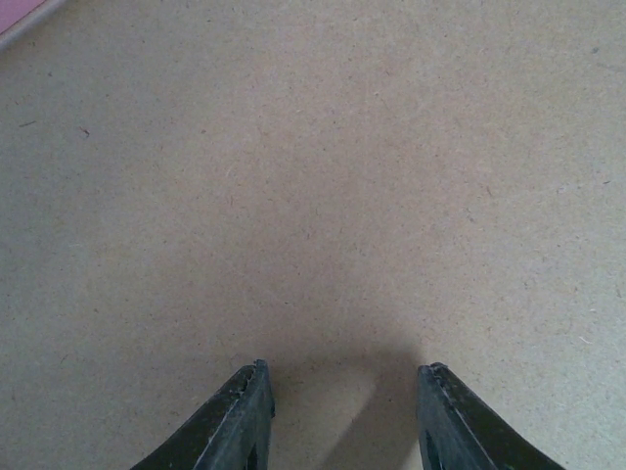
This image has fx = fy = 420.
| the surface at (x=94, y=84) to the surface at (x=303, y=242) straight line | 0.070 m |
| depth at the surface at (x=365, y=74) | 0.112 m |
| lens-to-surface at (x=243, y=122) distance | 0.113 m |
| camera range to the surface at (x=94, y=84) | 0.115 m |
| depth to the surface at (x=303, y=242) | 0.110 m |
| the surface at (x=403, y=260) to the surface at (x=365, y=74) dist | 0.050 m |
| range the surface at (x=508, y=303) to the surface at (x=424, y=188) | 0.036 m |
